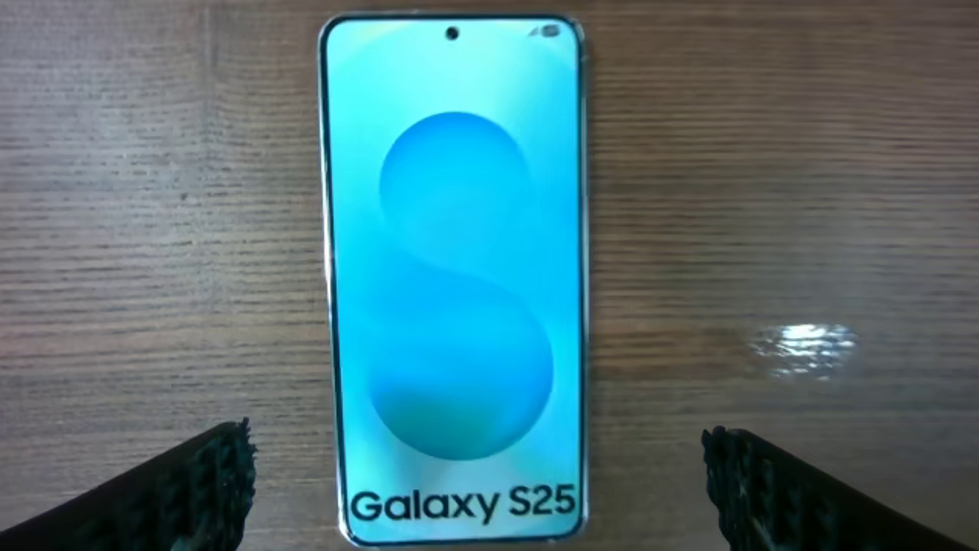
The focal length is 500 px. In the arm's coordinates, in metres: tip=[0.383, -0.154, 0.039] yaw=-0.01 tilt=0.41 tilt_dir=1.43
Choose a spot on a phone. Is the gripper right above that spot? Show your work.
Phone: pixel (455, 276)
Going straight down, the gripper lands at: (477, 391)
Offset right in the image ~ -0.006 m
Offset up in the image ~ 0.032 m
Image right, in the arm's axes = (cos(yaw), sin(yaw)) = (cos(-0.01), sin(-0.01)) = (1.000, -0.010)
Image up, in the arm's axes = (-sin(yaw), cos(yaw)) = (0.010, 1.000)
Move = offset right * image right + offset up * image up = -0.006 * (1.000, -0.010) + 0.032 * (0.010, 1.000) = (-0.006, 0.032) m
New position = tip + move = (0.383, -0.154) + (-0.006, 0.032) = (0.377, -0.122) m
Length of the move = sqrt((-0.006)**2 + 0.032**2) = 0.033 m
Lined up (within 0.02 m)? 0.033 >= 0.02, so no
